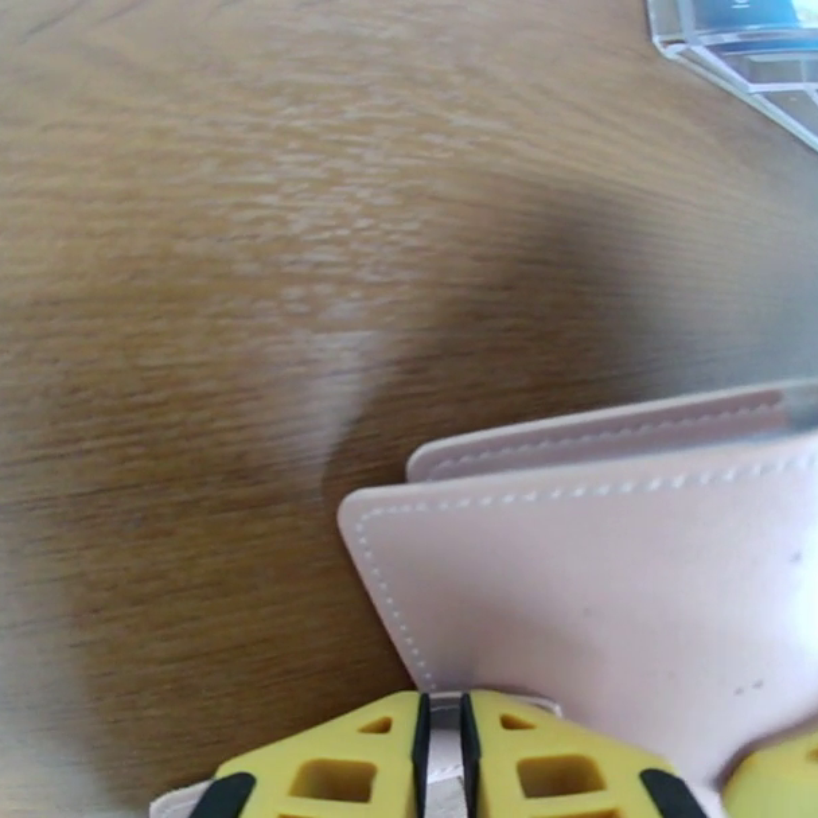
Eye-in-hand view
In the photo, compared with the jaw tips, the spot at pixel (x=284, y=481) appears higher.
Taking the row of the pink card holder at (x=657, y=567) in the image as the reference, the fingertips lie below it.
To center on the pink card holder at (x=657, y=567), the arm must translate right.
